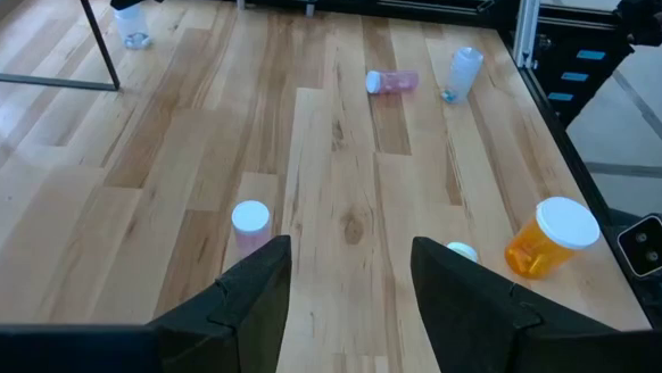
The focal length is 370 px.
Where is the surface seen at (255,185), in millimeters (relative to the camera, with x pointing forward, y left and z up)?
(352, 72, 1)

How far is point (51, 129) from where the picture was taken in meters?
0.37

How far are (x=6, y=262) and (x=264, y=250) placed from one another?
0.993ft

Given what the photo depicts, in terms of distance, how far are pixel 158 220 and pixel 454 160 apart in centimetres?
30.2

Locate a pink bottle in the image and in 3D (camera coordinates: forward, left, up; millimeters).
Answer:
(250, 221), at (257, 56, -24)

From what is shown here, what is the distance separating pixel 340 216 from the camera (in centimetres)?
34.1

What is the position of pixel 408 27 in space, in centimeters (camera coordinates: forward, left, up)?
(57.7, -12.1, 24.7)

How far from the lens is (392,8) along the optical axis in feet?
1.91

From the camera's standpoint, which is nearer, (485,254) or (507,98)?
(485,254)

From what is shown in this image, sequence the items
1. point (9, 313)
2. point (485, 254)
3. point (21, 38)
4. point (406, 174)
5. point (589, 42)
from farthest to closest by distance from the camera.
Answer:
point (589, 42), point (21, 38), point (406, 174), point (485, 254), point (9, 313)

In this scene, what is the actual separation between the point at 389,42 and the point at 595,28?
1.128 ft

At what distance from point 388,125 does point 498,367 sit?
0.38 meters

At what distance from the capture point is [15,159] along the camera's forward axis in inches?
13.34

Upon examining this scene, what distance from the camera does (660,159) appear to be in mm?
1765

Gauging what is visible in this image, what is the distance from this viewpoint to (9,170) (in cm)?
33.1

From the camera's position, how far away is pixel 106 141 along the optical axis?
0.37 metres

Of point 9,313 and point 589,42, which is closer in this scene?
point 9,313

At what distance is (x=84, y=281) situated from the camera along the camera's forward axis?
0.28 m
